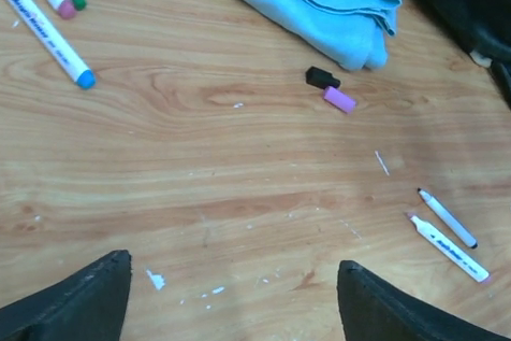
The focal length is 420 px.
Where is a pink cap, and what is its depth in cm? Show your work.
Pixel: (334, 97)
Edges: (324, 90), (353, 108)
Span in pixels = √((353 − 324)² + (108 − 90)²) = 34 px
True span ≈ 3.2 cm
Depth = focal length × true span ÷ span in pixels = 420 × 3.2 ÷ 34 = 39.5 cm
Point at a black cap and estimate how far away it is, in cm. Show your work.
Pixel: (318, 76)
Edges: (306, 73), (339, 84)
Span in pixels = √((339 − 306)² + (84 − 73)²) = 35 px
True span ≈ 3.4 cm
Depth = focal length × true span ÷ span in pixels = 420 × 3.4 ÷ 35 = 40.8 cm
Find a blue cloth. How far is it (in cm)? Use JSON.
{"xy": [337, 0], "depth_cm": 40.8}
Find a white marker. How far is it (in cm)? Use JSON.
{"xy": [427, 231], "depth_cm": 38.7}
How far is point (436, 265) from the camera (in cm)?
38.8
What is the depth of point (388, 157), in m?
0.409
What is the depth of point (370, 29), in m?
0.412
